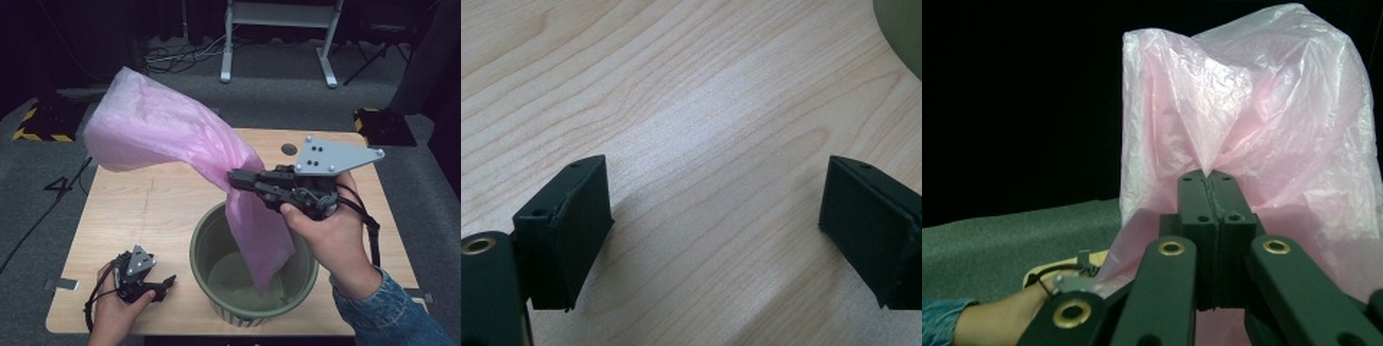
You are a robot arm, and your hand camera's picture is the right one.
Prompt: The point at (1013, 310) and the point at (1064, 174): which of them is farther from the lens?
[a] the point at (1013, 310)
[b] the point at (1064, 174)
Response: [b]

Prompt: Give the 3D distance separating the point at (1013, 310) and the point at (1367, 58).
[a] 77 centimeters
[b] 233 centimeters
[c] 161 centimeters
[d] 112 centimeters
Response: [c]

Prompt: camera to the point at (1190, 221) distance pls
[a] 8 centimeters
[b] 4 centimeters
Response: [a]

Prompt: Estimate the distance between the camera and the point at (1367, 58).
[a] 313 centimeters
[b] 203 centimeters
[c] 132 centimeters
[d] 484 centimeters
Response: [c]

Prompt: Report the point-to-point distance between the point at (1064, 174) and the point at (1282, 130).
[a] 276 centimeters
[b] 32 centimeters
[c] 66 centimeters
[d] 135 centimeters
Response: [d]

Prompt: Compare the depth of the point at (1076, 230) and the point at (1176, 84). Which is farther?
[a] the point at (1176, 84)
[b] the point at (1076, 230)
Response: [b]

